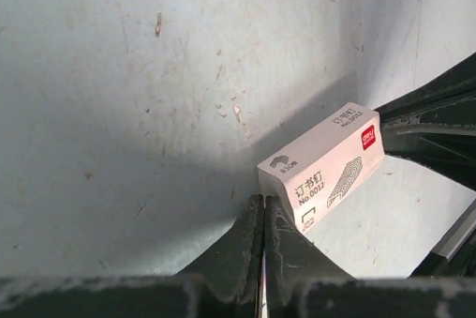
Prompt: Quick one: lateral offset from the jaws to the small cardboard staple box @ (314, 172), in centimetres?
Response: right 1.8 centimetres

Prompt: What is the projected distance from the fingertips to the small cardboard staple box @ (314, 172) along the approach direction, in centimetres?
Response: 0.6 centimetres

